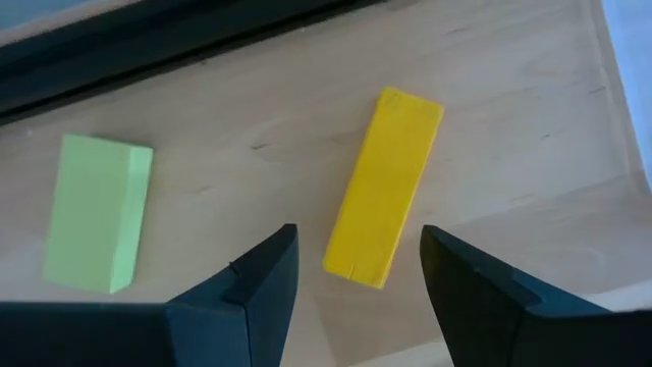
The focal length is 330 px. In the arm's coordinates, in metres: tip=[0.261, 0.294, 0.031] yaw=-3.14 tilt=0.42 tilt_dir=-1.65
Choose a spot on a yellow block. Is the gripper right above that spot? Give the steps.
Yellow block: pixel (384, 184)
Spot straight below the gripper: (353, 239)
Gap right in the picture ≈ 0.011 m
Gap up in the picture ≈ 0.021 m
Picture right, in the arm's axes = (cos(yaw), sin(yaw)) = (cos(-3.14), sin(-3.14)) = (-1.000, -0.002)
Picture up, in the arm's axes = (-sin(yaw), cos(yaw)) = (0.002, -1.000)
Move = gap right · picture right + gap up · picture up = 0.011 · (-1.000, -0.002) + 0.021 · (0.002, -1.000) = (-0.011, -0.021) m
Goal = tip + move = (0.261, 0.294) + (-0.011, -0.021) = (0.250, 0.273) m
Distance to move = √((-0.011)² + (-0.021)²) = 0.024 m
Lined up (within 0.02 m)? 0.024 ≥ 0.02, so no
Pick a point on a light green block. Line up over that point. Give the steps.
Light green block: pixel (97, 211)
Spot straight below the gripper: (353, 239)
Gap right in the picture ≈ -0.101 m
Gap up in the picture ≈ 0.011 m
Picture right, in the arm's axes = (cos(yaw), sin(yaw)) = (cos(-3.14), sin(-3.14)) = (-1.000, -0.002)
Picture up, in the arm's axes = (-sin(yaw), cos(yaw)) = (0.002, -1.000)
Move = gap right · picture right + gap up · picture up = -0.101 · (-1.000, -0.002) + 0.011 · (0.002, -1.000) = (0.101, -0.011) m
Goal = tip + move = (0.261, 0.294) + (0.101, -0.011) = (0.362, 0.283) m
Distance to move = √(0.101² + (-0.011)²) = 0.102 m
Lined up to begin with (within 0.02 m)? 0.102 ≥ 0.02, so no
